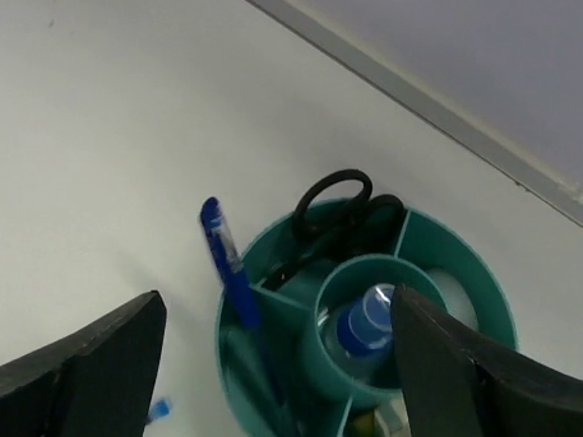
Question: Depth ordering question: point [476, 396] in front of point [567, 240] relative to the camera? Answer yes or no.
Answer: Yes

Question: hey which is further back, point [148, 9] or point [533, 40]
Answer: point [148, 9]

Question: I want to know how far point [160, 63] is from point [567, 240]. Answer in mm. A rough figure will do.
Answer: 352

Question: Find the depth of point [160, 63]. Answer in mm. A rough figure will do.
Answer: 418

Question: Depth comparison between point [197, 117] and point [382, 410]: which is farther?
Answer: point [197, 117]

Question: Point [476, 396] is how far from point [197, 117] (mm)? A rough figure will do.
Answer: 350

